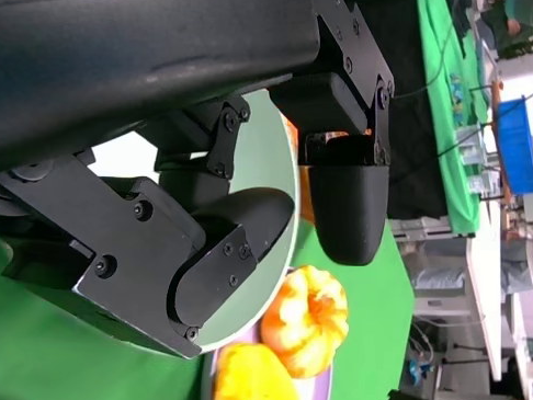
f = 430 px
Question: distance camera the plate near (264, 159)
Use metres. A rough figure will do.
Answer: 0.38 metres

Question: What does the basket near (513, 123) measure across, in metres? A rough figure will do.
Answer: 0.09 metres

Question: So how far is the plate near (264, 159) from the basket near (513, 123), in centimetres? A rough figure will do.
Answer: 98 centimetres

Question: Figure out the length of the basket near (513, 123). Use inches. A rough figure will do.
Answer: 11 inches

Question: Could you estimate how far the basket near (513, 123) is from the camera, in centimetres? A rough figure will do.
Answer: 117 centimetres

